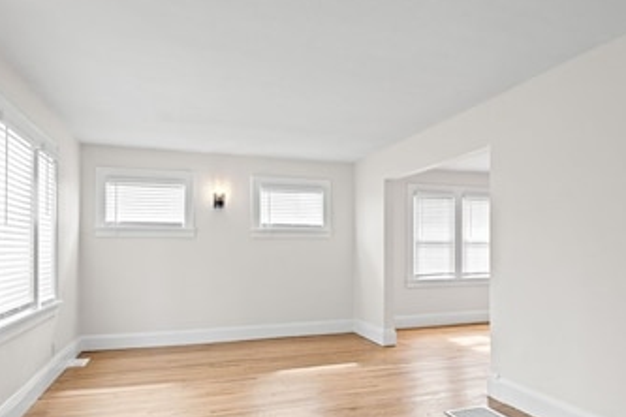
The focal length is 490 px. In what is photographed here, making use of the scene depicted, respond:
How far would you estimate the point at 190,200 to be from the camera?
6.68m

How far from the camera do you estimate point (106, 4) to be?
9.25 feet

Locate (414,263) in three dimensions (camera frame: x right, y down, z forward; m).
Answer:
(1.64, 0.90, 7.61)

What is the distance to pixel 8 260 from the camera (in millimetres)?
3673

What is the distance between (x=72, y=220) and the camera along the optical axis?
5.83 metres

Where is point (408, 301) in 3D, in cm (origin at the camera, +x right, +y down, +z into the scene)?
(154, 148, 752)

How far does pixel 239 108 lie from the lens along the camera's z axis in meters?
4.62

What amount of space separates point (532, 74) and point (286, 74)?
180cm

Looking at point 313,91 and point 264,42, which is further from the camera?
point 313,91

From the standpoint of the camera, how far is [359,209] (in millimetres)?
7080

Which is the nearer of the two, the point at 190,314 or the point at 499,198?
the point at 499,198

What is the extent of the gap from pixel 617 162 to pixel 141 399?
13.2ft

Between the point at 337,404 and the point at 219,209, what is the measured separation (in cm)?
356

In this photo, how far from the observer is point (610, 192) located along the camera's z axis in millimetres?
2903

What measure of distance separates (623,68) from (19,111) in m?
4.14

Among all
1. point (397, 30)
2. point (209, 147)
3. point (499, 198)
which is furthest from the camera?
point (209, 147)

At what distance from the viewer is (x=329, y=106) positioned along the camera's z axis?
449 centimetres

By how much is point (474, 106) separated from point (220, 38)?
7.65 ft

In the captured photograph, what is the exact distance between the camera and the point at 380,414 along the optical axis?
3637mm

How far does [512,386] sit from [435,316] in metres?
3.91

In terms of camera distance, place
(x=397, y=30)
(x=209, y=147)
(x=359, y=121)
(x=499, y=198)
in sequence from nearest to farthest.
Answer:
(x=397, y=30)
(x=499, y=198)
(x=359, y=121)
(x=209, y=147)

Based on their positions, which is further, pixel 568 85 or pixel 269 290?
pixel 269 290

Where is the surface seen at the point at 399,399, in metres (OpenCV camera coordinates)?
(0.75, 1.62, 3.98)
